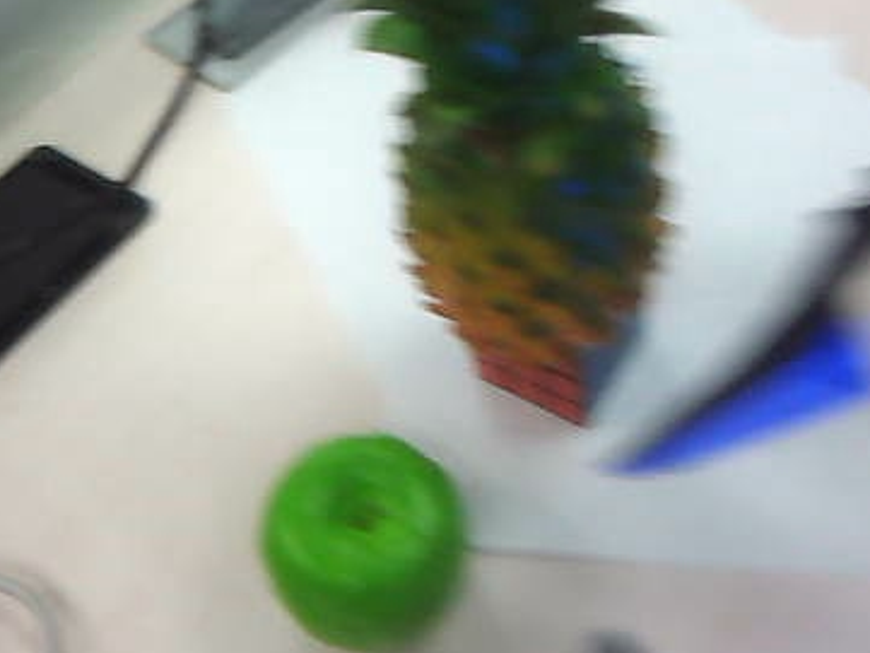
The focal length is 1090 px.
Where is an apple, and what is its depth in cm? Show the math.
Location: (362, 540)
Opposite edges: (290, 466), (440, 616)
Span in the image = sqrt((440 - 290)**2 + (616 - 466)**2) = 212 px
Real span ~ 7.7 cm
Depth = focal length * real span / span in the image = 1090 * 7.7 / 212 = 39.6 cm
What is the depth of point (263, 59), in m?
0.688
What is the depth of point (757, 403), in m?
0.268
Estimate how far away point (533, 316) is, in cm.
38.4
